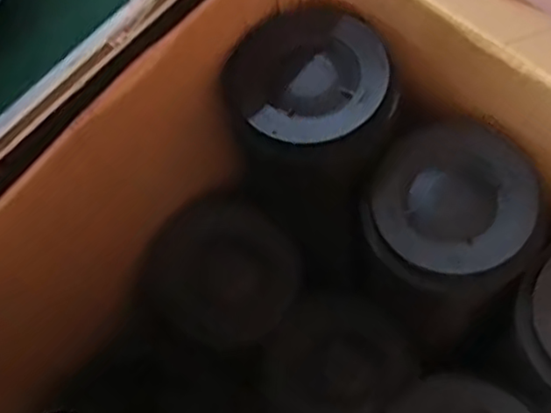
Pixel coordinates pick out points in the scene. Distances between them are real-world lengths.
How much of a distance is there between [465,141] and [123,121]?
23.1 centimetres

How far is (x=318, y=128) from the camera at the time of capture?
0.444 metres

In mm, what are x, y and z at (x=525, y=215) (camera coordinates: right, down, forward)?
(160, 6, 426)

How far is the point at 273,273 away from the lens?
0.567 meters

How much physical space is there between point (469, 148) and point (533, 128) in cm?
4.8

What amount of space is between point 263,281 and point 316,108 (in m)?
0.176

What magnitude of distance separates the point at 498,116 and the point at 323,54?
0.413 ft

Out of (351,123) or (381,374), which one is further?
(381,374)

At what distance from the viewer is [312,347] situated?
52.2 centimetres

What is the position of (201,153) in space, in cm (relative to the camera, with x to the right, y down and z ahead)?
(-5.5, -4.0, 50.4)

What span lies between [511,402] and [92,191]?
31.5cm

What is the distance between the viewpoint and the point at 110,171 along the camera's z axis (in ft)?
1.463

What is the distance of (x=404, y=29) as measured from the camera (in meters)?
0.450

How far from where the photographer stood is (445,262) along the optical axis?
421mm

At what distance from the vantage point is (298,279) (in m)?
0.568

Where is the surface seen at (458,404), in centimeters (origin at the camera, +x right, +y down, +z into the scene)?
(12.8, 13.8, 46.6)

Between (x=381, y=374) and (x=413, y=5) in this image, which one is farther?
(x=381, y=374)

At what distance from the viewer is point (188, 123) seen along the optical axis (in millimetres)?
478

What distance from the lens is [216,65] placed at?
0.469 meters

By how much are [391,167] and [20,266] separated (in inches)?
9.83

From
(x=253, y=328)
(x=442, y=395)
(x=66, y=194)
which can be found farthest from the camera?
(x=253, y=328)

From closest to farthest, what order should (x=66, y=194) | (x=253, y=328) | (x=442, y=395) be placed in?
(x=66, y=194) < (x=442, y=395) < (x=253, y=328)

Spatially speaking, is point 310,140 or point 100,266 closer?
point 310,140
